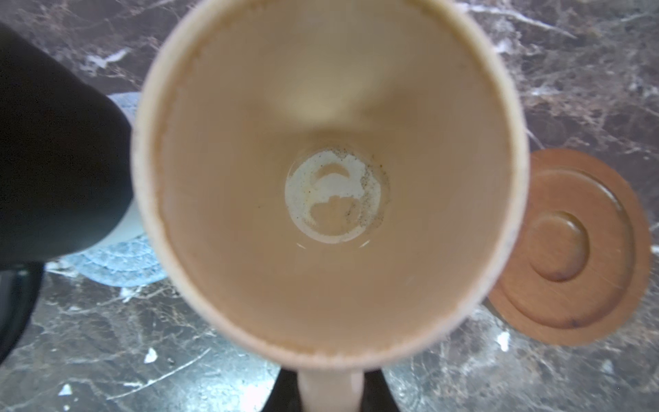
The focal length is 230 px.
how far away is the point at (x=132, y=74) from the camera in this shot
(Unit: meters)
0.147
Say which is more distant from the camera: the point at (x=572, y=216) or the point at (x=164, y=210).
point at (x=572, y=216)
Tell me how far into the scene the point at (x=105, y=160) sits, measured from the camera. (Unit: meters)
0.089
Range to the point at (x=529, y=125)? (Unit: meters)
0.152
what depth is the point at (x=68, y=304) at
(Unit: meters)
0.140
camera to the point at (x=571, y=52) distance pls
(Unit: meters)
0.155
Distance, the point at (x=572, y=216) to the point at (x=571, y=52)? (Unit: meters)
0.104
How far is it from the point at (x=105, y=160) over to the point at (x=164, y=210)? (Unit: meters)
0.063
